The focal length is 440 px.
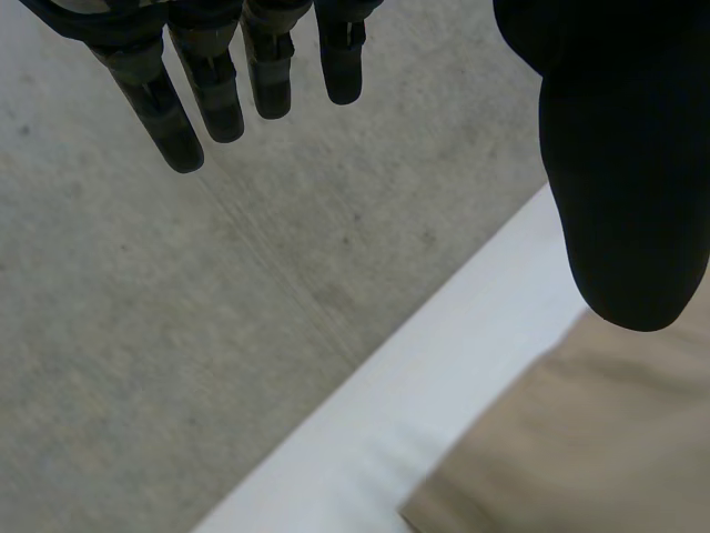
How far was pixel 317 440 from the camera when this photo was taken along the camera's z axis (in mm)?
509

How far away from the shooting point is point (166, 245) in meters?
0.544

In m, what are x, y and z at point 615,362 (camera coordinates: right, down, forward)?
(0.184, 0.065, 0.306)

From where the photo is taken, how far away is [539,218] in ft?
2.129

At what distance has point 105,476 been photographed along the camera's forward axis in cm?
49.9

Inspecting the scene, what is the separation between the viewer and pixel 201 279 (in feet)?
1.823

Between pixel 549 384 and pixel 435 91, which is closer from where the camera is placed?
pixel 549 384

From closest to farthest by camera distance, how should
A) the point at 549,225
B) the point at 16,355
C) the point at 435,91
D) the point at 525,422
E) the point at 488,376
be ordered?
the point at 525,422 → the point at 488,376 → the point at 16,355 → the point at 549,225 → the point at 435,91

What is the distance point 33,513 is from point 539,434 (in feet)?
1.740

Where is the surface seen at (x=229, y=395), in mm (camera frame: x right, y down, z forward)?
(-162, 161, 556)

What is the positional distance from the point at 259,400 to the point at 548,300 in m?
0.375

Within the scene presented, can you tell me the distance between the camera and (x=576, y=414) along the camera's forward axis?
28.8cm

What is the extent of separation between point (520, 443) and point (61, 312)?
0.498 m

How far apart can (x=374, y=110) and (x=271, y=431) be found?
1.602 feet

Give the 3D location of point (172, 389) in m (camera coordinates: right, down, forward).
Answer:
(-0.225, 0.146, 0.533)

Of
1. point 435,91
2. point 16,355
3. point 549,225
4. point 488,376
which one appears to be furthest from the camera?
point 435,91

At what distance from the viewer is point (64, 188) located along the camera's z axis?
50.7 centimetres

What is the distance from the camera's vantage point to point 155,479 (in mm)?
517

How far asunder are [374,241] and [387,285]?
0.069 m

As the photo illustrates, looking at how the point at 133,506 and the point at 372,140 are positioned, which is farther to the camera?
the point at 372,140

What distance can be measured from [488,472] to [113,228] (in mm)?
484

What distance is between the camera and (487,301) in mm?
522

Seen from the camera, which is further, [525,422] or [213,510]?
[213,510]
